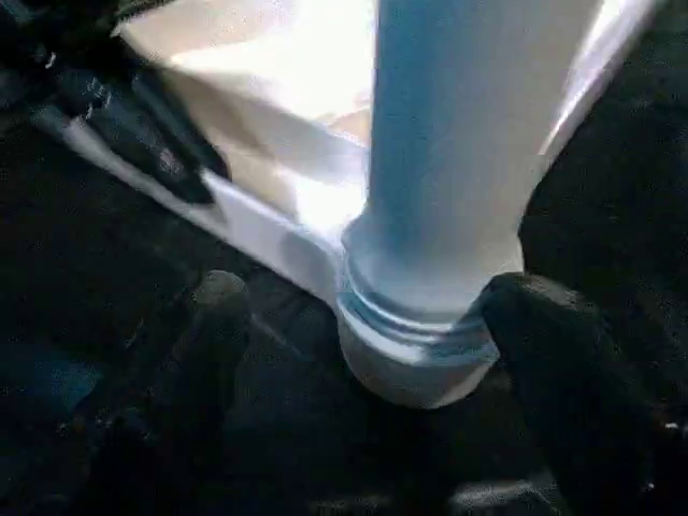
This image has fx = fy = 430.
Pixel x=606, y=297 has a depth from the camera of 0.17 metres.
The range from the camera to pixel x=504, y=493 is 0.13 metres.
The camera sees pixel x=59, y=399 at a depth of 0.15 metres.
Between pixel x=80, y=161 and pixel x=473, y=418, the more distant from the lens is pixel x=80, y=161.
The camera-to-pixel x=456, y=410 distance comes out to 0.15 metres.
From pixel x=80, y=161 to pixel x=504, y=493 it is 0.27 metres.
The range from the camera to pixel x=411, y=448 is 0.14 metres.
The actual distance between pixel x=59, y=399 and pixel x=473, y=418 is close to 0.15 metres.
